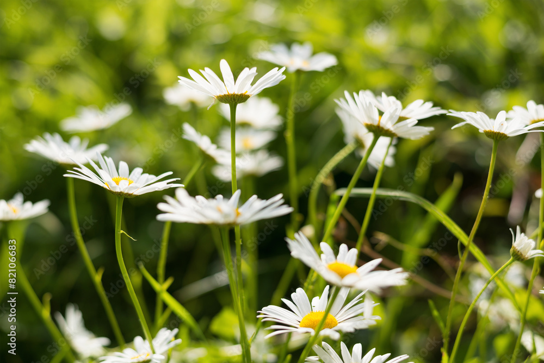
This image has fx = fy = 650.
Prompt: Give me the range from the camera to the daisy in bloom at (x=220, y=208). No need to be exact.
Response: It's 22 cm away.

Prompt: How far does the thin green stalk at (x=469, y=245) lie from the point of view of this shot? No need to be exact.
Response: The depth is 26 cm.

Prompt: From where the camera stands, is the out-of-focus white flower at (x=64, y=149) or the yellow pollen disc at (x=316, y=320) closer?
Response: The yellow pollen disc, it seems.

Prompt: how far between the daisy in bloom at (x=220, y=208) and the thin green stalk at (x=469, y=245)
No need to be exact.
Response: Estimated: 11 cm.

